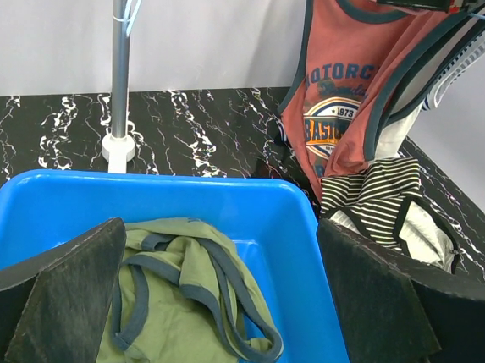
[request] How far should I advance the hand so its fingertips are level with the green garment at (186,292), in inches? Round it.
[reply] The green garment at (186,292): 3 in.
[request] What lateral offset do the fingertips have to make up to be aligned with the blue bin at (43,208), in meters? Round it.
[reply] Roughly 0.23 m left.
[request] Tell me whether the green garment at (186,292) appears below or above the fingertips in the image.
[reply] The green garment at (186,292) appears below the fingertips in the image.
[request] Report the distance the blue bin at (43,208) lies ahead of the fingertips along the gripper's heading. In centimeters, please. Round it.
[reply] The blue bin at (43,208) is 16 cm ahead.
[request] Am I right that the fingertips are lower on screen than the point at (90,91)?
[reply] Yes.
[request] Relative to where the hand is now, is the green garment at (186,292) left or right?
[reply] Pretty sure it's left.
